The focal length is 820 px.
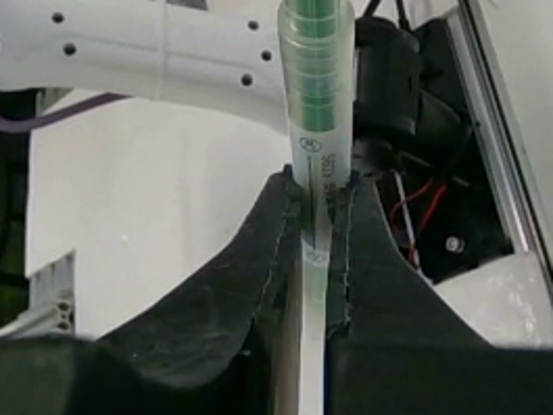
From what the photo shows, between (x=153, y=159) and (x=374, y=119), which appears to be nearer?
(x=374, y=119)

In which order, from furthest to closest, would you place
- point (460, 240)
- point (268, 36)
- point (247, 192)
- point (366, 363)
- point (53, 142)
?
point (53, 142) → point (247, 192) → point (460, 240) → point (268, 36) → point (366, 363)

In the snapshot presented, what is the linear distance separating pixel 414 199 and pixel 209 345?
53.0 cm

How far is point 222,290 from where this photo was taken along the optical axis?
0.307 ft

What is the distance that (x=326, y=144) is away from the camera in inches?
5.13

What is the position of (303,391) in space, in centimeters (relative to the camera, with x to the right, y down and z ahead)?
(0.1, 0.9, 4.4)

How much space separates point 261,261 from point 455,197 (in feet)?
1.620

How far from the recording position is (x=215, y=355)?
0.240 ft

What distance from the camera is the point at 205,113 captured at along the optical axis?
0.817 metres

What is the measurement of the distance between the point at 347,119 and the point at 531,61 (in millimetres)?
481

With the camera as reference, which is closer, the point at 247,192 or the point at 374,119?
the point at 374,119

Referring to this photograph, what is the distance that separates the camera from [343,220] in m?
0.118

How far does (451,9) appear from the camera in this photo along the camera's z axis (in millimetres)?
622

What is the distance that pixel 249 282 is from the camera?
9.6 centimetres

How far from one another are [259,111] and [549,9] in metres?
0.236

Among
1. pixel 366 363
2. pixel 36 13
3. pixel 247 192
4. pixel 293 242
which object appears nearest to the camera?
pixel 366 363

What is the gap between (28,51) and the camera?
448 millimetres

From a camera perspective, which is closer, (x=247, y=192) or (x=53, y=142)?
(x=247, y=192)

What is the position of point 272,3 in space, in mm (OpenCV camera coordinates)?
(-4, -196, 774)

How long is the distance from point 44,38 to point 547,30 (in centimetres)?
34.3

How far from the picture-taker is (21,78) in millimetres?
460

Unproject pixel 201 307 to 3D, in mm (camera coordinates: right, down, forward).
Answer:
(-8, 10, 90)
